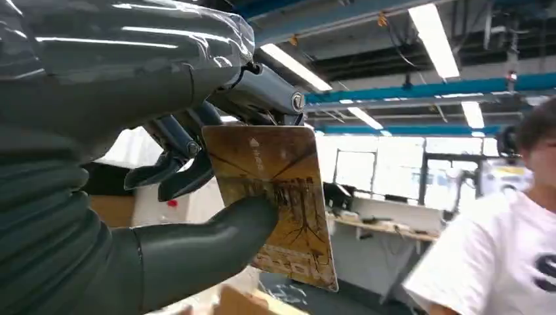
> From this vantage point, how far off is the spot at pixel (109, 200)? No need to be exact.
Around 99cm
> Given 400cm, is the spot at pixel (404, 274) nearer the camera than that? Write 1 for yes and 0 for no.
1
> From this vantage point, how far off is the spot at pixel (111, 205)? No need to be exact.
Around 99cm
